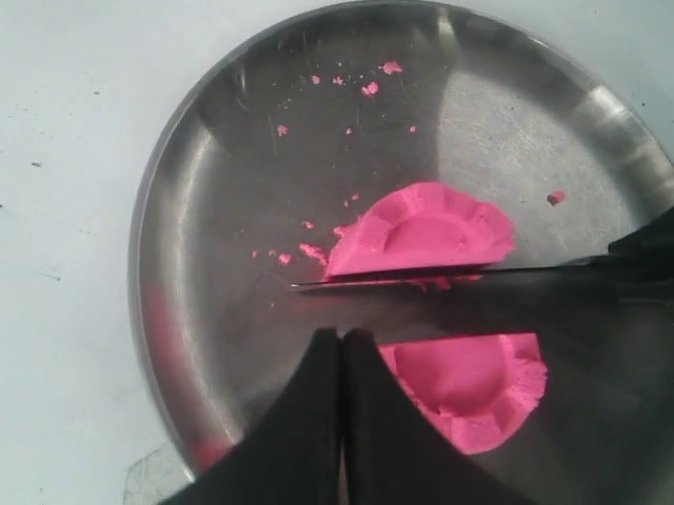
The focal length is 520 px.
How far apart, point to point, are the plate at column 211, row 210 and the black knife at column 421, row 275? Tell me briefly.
~89 millimeters

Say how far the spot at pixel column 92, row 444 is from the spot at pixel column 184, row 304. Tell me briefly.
About 54 millimeters, straight-line.

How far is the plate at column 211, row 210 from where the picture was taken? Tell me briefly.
The plate at column 211, row 210 sits about 210 millimeters away.

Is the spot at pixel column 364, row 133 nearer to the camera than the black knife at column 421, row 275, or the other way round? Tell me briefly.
I'd say the black knife at column 421, row 275.

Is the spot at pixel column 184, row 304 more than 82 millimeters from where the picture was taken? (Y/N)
Y.

